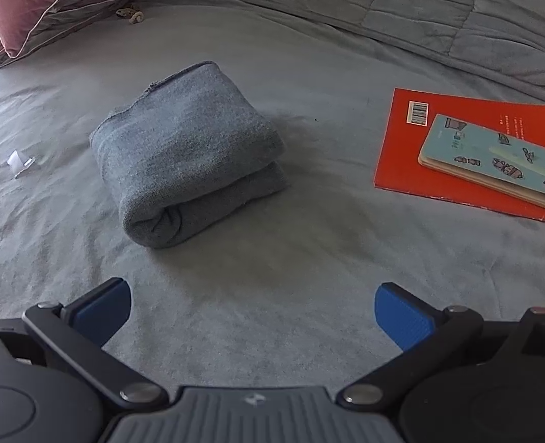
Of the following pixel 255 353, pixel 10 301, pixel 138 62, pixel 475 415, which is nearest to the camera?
pixel 475 415

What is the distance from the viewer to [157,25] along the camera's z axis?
60.9 cm

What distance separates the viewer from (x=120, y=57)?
1.766 ft

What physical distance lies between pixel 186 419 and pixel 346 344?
173mm

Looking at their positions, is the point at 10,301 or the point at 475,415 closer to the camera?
the point at 475,415

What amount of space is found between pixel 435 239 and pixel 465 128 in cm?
14.5

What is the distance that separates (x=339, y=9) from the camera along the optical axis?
19.27 inches

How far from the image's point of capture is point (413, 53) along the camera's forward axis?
0.430m

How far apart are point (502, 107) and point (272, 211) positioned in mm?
283

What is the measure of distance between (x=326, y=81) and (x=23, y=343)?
404 mm

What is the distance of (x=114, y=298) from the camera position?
0.372ft

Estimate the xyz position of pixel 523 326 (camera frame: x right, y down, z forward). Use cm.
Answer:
(6.0, 2.6, 7.4)

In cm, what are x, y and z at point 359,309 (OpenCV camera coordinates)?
(5.4, 5.5, 22.5)

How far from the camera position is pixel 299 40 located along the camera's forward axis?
0.482 meters

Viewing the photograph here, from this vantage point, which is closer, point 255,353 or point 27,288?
point 255,353

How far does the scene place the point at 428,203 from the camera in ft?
0.915

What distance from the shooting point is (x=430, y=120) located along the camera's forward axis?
0.345m

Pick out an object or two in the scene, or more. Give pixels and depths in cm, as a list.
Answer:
- grey bed sheet (299, 261): 25.4 cm
- folded quilt (65, 17): 67.7 cm
- smaller pale blue book (503, 162): 28.8 cm
